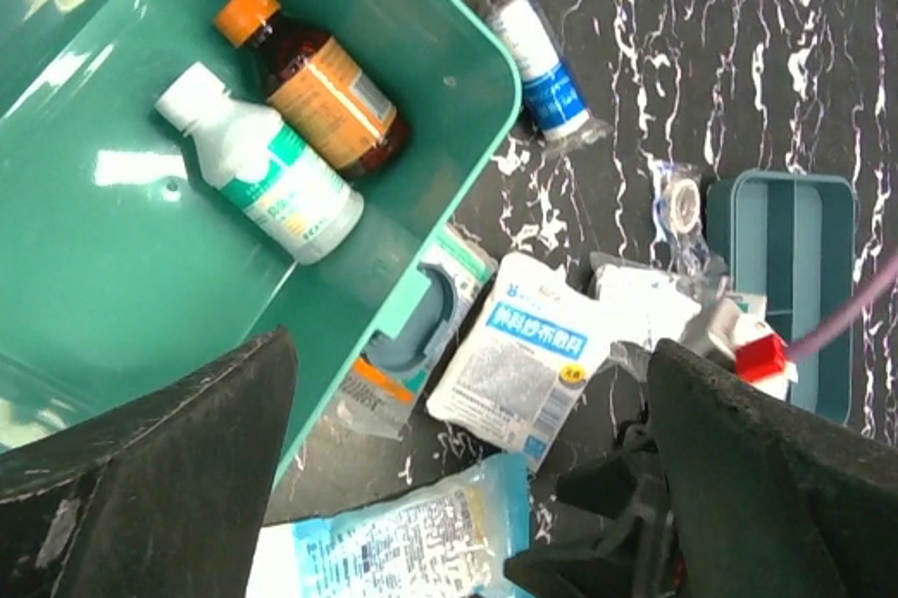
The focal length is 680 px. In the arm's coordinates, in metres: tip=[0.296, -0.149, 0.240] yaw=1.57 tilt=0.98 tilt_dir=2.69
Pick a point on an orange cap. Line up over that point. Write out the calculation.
Orange cap: pixel (252, 6)
Going straight down, the gripper lands at: (238, 288)
Gap right in the picture ≈ -0.002 m
Gap up in the picture ≈ 0.128 m
Picture right, in the arm's axes = (cos(yaw), sin(yaw)) = (cos(1.57), sin(1.57)) = (0.001, 1.000)
Picture up, in the arm's axes = (-sin(yaw), cos(yaw)) = (-1.000, 0.001)
Move = gap right × picture right + gap up × picture up = -0.002 × (0.001, 1.000) + 0.128 × (-1.000, 0.001) = (-0.128, -0.002) m
Target = tip + move = (0.296, -0.149) + (-0.128, -0.002) = (0.168, -0.151) m
Length of the move = √((-0.128)² + (-0.002)²) = 0.128 m
Lined up to begin with (within 0.02 m)? 0.128 ≥ 0.02, so no
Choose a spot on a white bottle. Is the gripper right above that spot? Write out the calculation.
White bottle: pixel (252, 155)
Going straight down, the gripper lands at: (238, 288)
Gap right in the picture ≈ -0.004 m
Gap up in the picture ≈ 0.060 m
Picture right, in the arm's axes = (cos(yaw), sin(yaw)) = (cos(1.57), sin(1.57)) = (0.001, 1.000)
Picture up, in the arm's axes = (-sin(yaw), cos(yaw)) = (-1.000, 0.001)
Move = gap right × picture right + gap up × picture up = -0.004 × (0.001, 1.000) + 0.060 × (-1.000, 0.001) = (-0.060, -0.004) m
Target = tip + move = (0.296, -0.149) + (-0.060, -0.004) = (0.236, -0.153) m
Length of the move = √((-0.060)² + (-0.004)²) = 0.060 m
Lined up (within 0.02 m)? 0.060 ≥ 0.02, so no
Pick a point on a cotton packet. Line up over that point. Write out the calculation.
Cotton packet: pixel (343, 583)
Going straight down, the gripper lands at: (238, 288)
Gap right in the picture ≈ 0.049 m
Gap up in the picture ≈ -0.158 m
Picture right, in the arm's axes = (cos(yaw), sin(yaw)) = (cos(1.57), sin(1.57)) = (0.001, 1.000)
Picture up, in the arm's axes = (-sin(yaw), cos(yaw)) = (-1.000, 0.001)
Move = gap right × picture right + gap up × picture up = 0.049 × (0.001, 1.000) + (-0.158) × (-1.000, 0.001) = (0.158, 0.049) m
Target = tip + move = (0.296, -0.149) + (0.158, 0.049) = (0.454, -0.100) m
Length of the move = √(0.158² + 0.049²) = 0.165 m
Lined up to begin with (within 0.02 m)? 0.165 ≥ 0.02, so no
